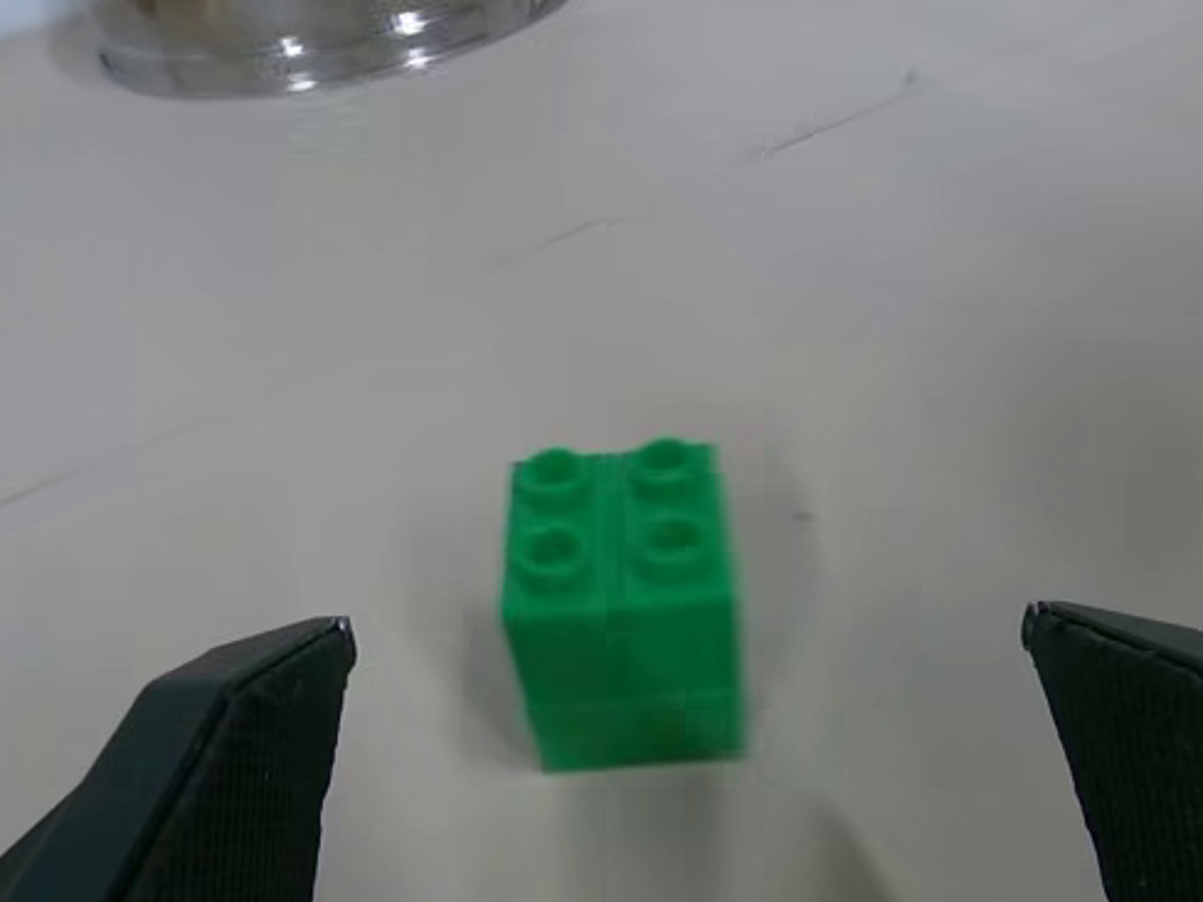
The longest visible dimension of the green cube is 1.8 in.
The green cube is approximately 1.2 in in width.
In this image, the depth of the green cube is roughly 4.9 in.
